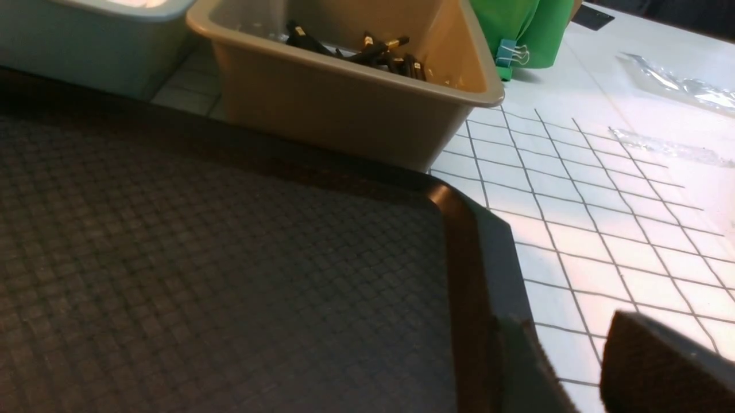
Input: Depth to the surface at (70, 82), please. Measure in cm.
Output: 38.6 cm
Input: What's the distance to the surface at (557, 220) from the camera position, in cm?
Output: 44.2 cm
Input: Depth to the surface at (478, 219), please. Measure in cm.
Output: 35.2 cm
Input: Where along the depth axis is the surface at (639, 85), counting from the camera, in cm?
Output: 83.0 cm
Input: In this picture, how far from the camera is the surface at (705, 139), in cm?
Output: 70.1 cm
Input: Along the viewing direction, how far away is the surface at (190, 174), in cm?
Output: 35.5 cm
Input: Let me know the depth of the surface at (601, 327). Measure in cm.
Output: 34.8 cm
